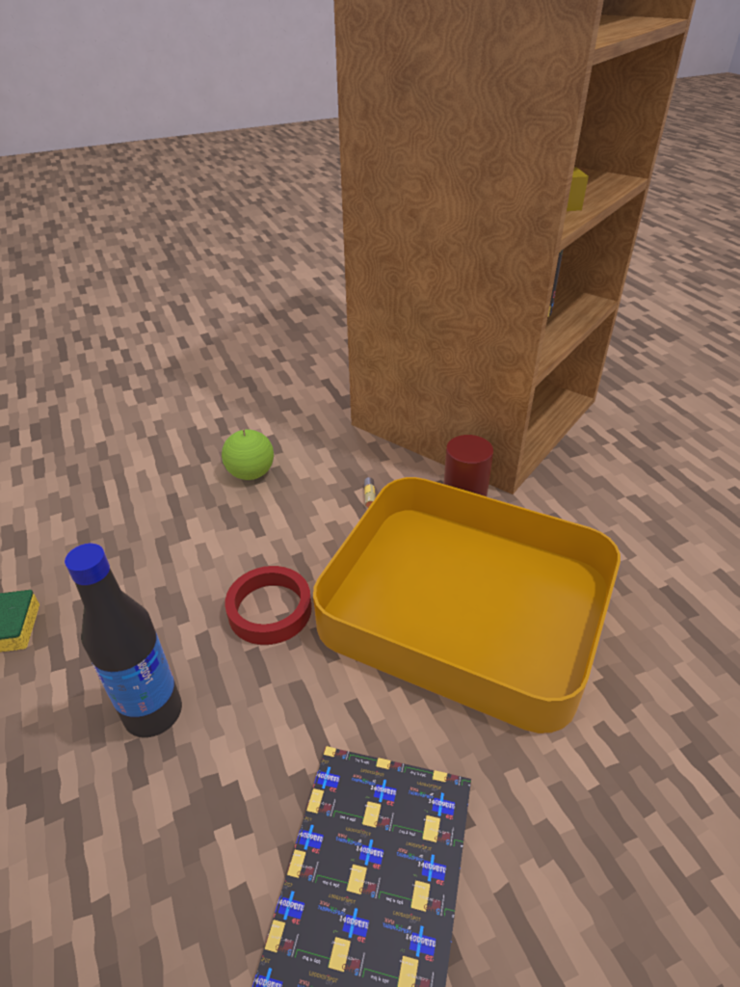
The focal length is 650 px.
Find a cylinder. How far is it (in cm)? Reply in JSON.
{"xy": [468, 464], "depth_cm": 83.0}
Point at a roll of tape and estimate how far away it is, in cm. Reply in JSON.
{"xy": [276, 628], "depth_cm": 71.8}
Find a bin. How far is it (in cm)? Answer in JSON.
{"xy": [471, 600], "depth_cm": 77.0}
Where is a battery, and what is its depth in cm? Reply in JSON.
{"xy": [369, 491], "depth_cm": 90.5}
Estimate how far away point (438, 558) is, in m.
0.82
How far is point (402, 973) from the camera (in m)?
0.49
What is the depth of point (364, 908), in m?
0.53
